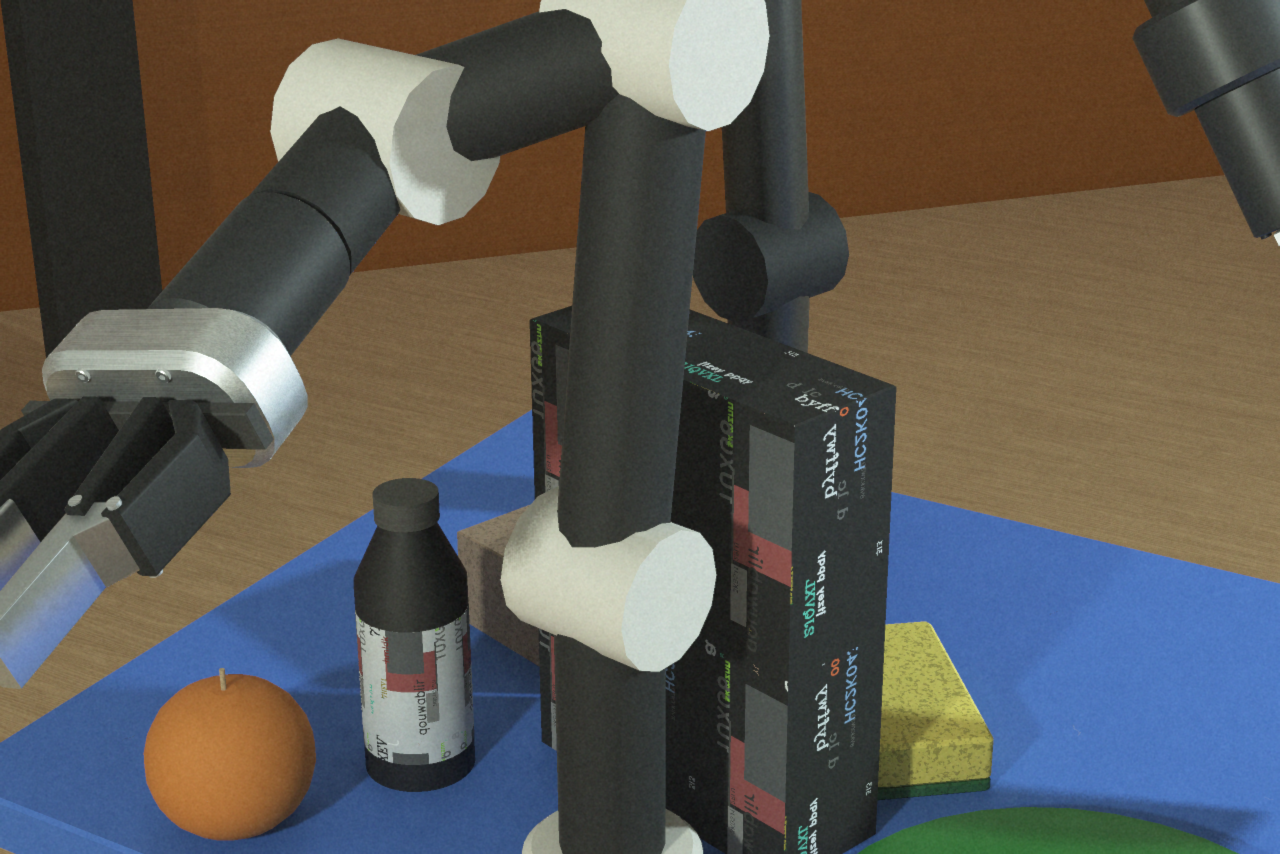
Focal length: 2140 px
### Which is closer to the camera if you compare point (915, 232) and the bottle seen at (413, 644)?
the bottle seen at (413, 644)

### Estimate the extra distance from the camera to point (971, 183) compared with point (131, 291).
roughly 1.076 metres

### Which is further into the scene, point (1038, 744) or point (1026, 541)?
point (1026, 541)

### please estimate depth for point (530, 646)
roughly 1.111 metres

